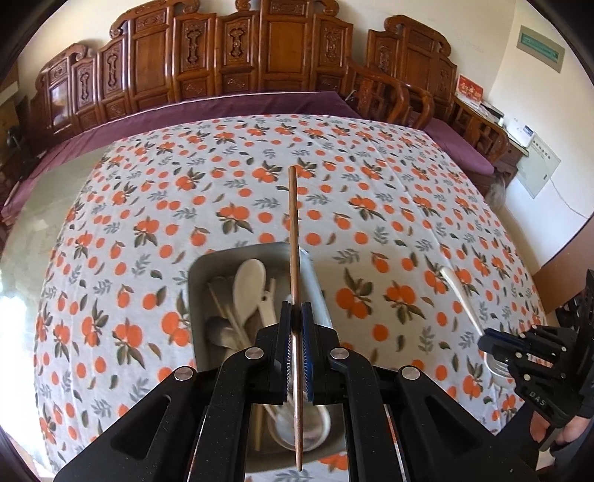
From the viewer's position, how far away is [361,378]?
0.216 ft

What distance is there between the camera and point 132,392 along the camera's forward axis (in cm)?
16.9

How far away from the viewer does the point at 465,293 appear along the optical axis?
0.28 m

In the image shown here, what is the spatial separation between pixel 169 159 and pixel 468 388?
64.8cm

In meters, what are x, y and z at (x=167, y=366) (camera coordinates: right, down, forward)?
(-0.139, 0.123, 0.196)

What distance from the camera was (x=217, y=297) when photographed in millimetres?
246

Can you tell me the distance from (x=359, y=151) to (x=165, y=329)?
491 millimetres

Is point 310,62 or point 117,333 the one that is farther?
point 310,62

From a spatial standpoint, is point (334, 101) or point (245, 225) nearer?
point (245, 225)

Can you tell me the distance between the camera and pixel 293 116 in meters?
0.54

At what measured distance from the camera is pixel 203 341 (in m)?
0.20

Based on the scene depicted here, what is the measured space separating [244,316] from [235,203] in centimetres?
17.9

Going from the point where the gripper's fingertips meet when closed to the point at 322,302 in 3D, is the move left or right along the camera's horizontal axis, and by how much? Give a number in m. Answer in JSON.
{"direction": "right", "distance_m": 0.023}

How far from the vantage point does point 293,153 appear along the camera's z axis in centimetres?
42.3

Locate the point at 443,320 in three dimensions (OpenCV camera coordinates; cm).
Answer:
(20.1, 9.4, 25.7)

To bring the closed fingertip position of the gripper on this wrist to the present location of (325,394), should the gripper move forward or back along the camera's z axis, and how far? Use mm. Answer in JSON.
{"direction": "back", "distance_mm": 64}

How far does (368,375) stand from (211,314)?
20.6 centimetres

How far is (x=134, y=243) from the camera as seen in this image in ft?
0.90

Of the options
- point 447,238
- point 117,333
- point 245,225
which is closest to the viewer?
point 117,333

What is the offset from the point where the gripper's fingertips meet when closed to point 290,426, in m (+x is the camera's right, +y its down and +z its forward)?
(-0.006, 0.118, 0.027)

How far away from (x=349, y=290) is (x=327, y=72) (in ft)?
3.90

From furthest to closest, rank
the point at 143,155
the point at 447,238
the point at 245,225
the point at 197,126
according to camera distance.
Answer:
the point at 197,126 → the point at 143,155 → the point at 447,238 → the point at 245,225

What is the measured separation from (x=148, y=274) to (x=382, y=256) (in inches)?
12.53

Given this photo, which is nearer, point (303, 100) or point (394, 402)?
point (394, 402)

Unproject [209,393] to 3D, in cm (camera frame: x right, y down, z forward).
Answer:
(-3.2, 5.1, 6.7)

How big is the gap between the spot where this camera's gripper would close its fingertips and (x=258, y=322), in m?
0.12

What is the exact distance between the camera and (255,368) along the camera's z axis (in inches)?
2.94
